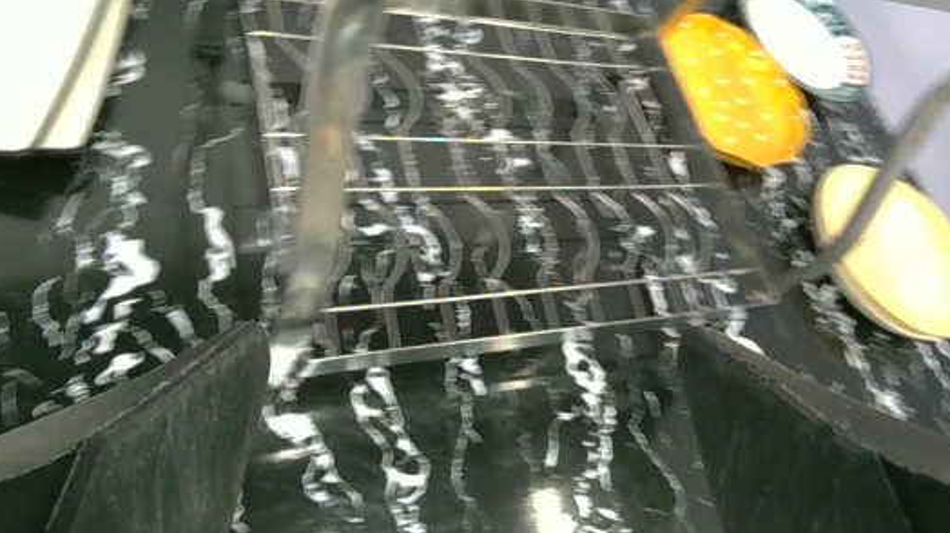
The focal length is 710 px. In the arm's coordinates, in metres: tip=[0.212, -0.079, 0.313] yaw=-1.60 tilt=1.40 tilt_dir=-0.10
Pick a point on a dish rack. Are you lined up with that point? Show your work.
Dish rack: at (526, 231)
Going straight down, the gripper lands at: (254, 519)
Gap right in the image: about 0.172 m
Gap up in the image: about 0.229 m
Image right, in the arm's axes = (cos(yaw), sin(yaw)) = (cos(-1.60), sin(-1.60)) = (-0.029, -1.000)
Image up, in the arm's axes = (-sin(yaw), cos(yaw)) = (1.000, -0.029)
Move = gap right * image right + gap up * image up = 0.172 * (-0.029, -1.000) + 0.229 * (1.000, -0.029) = (0.224, -0.179) m
New position = tip + move = (0.212, -0.079) + (0.224, -0.179) = (0.436, -0.258) m
Distance to move = sqrt(0.224^2 + (-0.179)^2) = 0.287 m
Lined up (within 0.02 m)? 0.287 >= 0.02, so no
